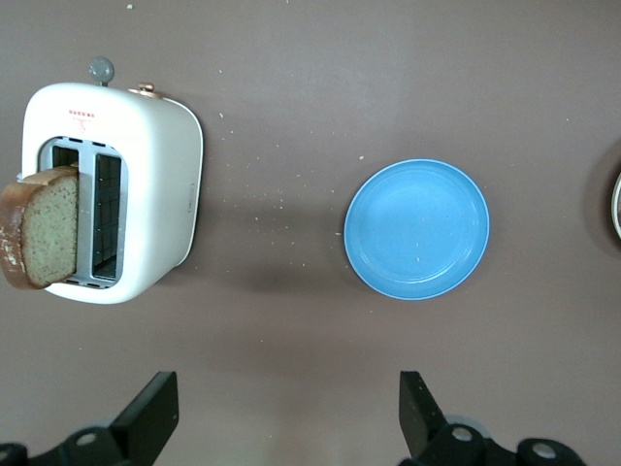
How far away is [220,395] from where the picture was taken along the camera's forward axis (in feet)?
1.999

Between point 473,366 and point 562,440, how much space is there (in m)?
0.212

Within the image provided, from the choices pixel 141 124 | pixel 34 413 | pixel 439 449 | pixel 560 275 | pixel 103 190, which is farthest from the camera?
pixel 34 413

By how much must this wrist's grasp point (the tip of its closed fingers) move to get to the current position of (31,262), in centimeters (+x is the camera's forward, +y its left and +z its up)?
(15.8, 23.4, 4.0)

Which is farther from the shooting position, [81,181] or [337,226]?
[337,226]

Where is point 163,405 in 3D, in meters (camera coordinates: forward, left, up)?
(0.136, 0.055, -0.061)

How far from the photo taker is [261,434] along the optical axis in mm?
627

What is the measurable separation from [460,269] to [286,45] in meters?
0.383

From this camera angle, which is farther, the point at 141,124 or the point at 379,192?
the point at 379,192

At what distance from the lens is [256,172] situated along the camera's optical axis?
519mm

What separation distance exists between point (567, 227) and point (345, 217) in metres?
0.317

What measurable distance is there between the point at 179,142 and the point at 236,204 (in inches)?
5.17

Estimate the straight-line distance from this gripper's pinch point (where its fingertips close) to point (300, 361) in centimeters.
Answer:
44.7

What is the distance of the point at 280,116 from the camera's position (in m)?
0.500

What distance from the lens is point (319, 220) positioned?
21.05 inches

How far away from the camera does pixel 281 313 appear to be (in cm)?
57.1

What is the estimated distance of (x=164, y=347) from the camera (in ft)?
1.930

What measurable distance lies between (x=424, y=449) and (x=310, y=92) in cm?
46.1

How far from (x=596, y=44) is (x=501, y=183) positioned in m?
0.201

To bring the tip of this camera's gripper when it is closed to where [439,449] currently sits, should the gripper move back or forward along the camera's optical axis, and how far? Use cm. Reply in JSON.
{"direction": "back", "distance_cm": 6.6}

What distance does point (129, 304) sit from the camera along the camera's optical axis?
571mm

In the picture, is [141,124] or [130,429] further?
[141,124]

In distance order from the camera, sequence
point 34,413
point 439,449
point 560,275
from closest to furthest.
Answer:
point 439,449
point 560,275
point 34,413

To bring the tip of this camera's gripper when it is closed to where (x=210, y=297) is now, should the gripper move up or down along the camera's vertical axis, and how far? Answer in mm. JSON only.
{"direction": "down", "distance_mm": 29}

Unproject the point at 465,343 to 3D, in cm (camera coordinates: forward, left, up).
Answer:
(57.9, -23.5, -16.4)

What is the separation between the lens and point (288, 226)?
53.7 centimetres

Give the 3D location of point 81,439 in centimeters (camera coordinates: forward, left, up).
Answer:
(10.2, 6.4, -5.5)
